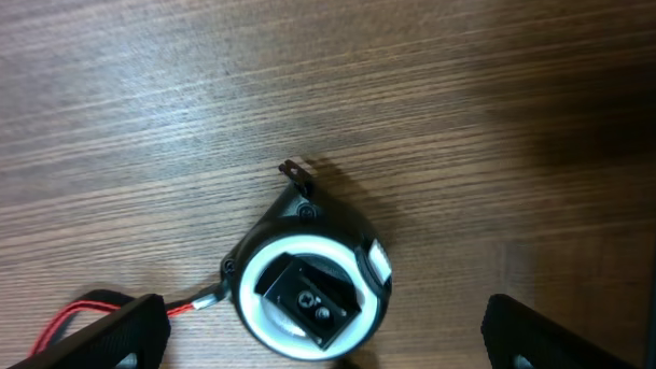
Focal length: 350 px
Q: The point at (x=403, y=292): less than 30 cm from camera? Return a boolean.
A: true
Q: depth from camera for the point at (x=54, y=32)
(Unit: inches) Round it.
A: 5 in
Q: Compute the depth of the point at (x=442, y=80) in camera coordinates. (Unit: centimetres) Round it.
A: 13 cm
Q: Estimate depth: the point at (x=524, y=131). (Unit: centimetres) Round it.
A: 13 cm
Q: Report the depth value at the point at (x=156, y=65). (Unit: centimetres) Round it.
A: 13 cm
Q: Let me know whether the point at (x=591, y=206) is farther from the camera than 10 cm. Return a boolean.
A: true
